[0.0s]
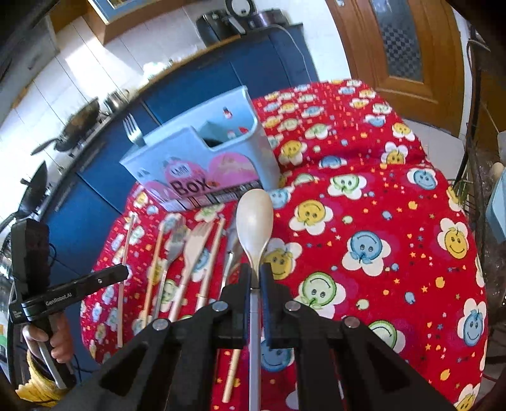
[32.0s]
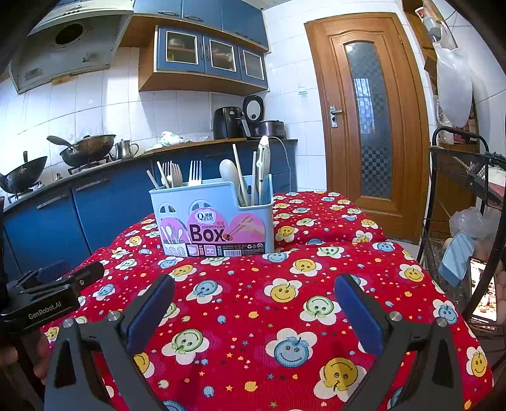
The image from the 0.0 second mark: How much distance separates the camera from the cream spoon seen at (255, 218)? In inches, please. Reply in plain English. 5.4in, roughly.
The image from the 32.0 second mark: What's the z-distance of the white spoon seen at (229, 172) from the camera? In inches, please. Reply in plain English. 11.8in from the camera.
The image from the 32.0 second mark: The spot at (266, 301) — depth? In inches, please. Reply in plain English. The spot at (266, 301) sits about 7.2in away.
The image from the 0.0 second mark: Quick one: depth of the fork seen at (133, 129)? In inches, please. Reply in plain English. The camera is 9.2in from the fork seen at (133, 129).
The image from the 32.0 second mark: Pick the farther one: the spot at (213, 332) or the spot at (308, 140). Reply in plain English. That's the spot at (308, 140).
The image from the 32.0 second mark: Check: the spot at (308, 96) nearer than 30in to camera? no
